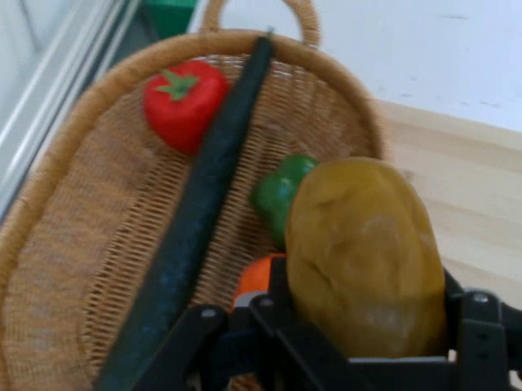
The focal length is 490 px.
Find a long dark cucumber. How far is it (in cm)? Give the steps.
Position in the image: (199, 221)
Edge pixels: (176, 209), (216, 226)
Span in the image = sqrt((216 - 176)^2 + (226 - 209)^2) = 43 px
True span: about 3.4 cm
Depth = focal length * true span / span in the image = 490 * 3.4 / 43 = 38.7 cm
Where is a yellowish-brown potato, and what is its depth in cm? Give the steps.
Position in the image: (364, 257)
Edge pixels: (287, 261), (439, 254)
Span in the image = sqrt((439 - 287)^2 + (261 - 254)^2) = 152 px
True span: about 4.5 cm
Depth = focal length * true span / span in the image = 490 * 4.5 / 152 = 14.5 cm
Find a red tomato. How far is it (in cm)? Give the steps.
Position in the image: (183, 104)
Edge pixels: (160, 137), (203, 60)
Span in the image = sqrt((203 - 160)^2 + (137 - 60)^2) = 88 px
True span: about 7.4 cm
Depth = focal length * true span / span in the image = 490 * 7.4 / 88 = 41.2 cm
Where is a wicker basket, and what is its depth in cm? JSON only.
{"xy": [58, 269], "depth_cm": 38.6}
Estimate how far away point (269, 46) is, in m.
0.41
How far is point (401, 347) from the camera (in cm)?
13.3
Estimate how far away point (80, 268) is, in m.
0.40
